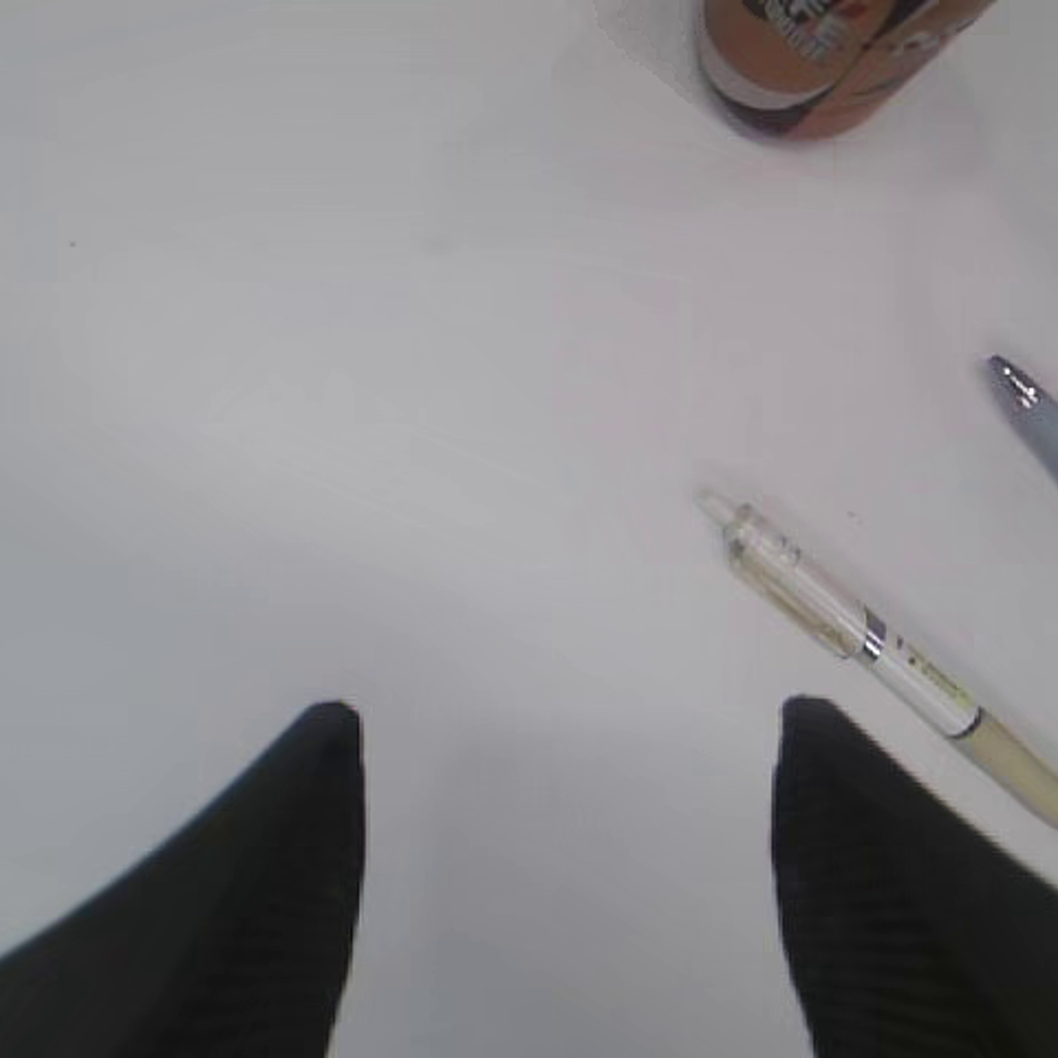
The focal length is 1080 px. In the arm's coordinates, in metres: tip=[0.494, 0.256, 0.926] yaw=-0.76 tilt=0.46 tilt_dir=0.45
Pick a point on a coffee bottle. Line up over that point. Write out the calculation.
Coffee bottle: pixel (803, 67)
Going straight down, the gripper lands at: (457, 653)
Gap right in the picture: about 0.075 m
Gap up in the picture: about 0.140 m
Picture right, in the arm's axes = (cos(yaw), sin(yaw)) = (cos(-0.76), sin(-0.76)) = (0.725, -0.689)
Picture up, in the arm's axes = (-sin(yaw), cos(yaw)) = (0.689, 0.725)
Move = gap right * picture right + gap up * picture up = 0.075 * (0.725, -0.689) + 0.140 * (0.689, 0.725) = (0.151, 0.050) m
New position = tip + move = (0.494, 0.256) + (0.151, 0.050) = (0.645, 0.306) m
Length of the move = sqrt(0.151^2 + 0.050^2) = 0.159 m
Lined up already (within 0.02 m)? 0.159 >= 0.02, so no
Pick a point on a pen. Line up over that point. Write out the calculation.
Pen: pixel (763, 556)
Going straight down, the gripper lands at: (457, 653)
Gap right in the picture: about 0.079 m
Gap up in the picture: about 0.026 m
Picture right, in the arm's axes = (cos(yaw), sin(yaw)) = (cos(-0.76), sin(-0.76)) = (0.725, -0.689)
Picture up, in the arm's axes = (-sin(yaw), cos(yaw)) = (0.689, 0.725)
Move = gap right * picture right + gap up * picture up = 0.079 * (0.725, -0.689) + 0.026 * (0.689, 0.725) = (0.075, -0.036) m
New position = tip + move = (0.494, 0.256) + (0.075, -0.036) = (0.569, 0.220) m
Length of the move = sqrt(0.075^2 + (-0.036)^2) = 0.083 m
Lined up already (within 0.02 m)? 0.083 >= 0.02, so no
